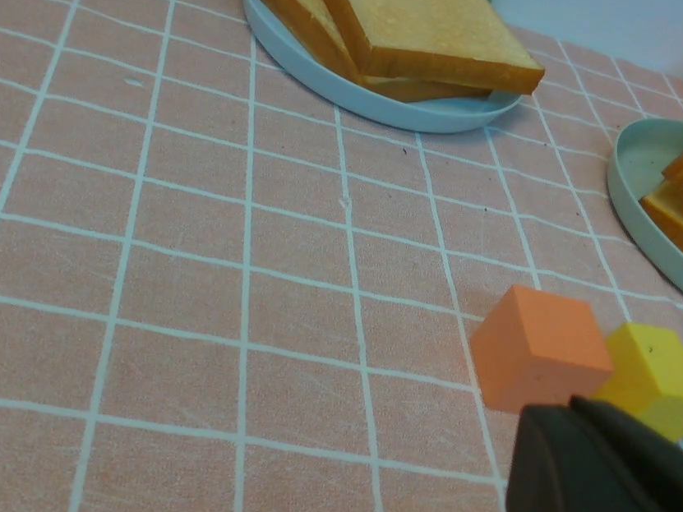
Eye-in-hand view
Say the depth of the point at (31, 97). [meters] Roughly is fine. 0.35 m.
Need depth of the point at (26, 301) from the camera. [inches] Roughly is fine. 11 in.
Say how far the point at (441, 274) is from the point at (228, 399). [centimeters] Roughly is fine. 15 cm.
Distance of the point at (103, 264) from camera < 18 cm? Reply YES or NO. NO.
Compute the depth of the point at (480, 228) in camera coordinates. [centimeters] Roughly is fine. 42 cm.
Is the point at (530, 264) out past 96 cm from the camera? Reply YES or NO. NO.
